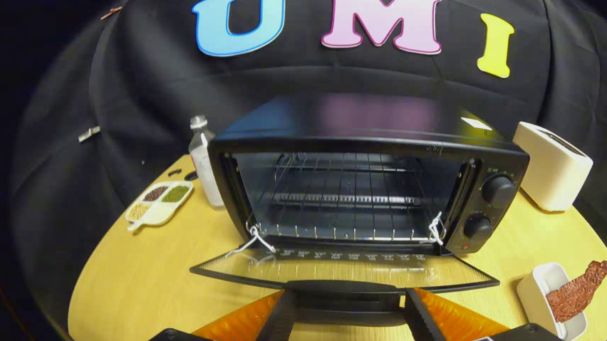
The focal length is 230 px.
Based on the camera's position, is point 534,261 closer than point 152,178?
Yes

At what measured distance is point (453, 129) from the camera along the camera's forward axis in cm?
20.0

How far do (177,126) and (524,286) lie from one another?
0.916 meters

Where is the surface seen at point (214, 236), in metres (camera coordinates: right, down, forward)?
(-0.152, 0.118, 0.351)

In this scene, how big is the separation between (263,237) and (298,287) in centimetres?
15.8

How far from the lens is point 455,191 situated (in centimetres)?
20.3

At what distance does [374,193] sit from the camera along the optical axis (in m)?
0.339

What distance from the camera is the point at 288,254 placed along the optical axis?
272mm

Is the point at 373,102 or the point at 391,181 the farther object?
the point at 391,181

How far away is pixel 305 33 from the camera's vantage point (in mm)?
547

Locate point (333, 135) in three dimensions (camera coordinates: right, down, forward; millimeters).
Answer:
(25, -34, 194)

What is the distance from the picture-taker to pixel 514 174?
165mm

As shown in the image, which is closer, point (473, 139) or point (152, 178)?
point (473, 139)

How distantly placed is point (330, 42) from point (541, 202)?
2.271ft

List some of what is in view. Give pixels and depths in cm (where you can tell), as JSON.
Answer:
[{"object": "wire rack", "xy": [348, 201]}, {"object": "white toaster", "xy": [552, 166]}, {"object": "small white dish", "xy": [543, 288]}, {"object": "black toaster oven", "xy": [376, 142], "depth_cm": 18.3}, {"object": "clear bottle", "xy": [202, 158]}]

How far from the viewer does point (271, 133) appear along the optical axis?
0.212m

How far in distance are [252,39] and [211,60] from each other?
13.9 cm

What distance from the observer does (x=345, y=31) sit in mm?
537
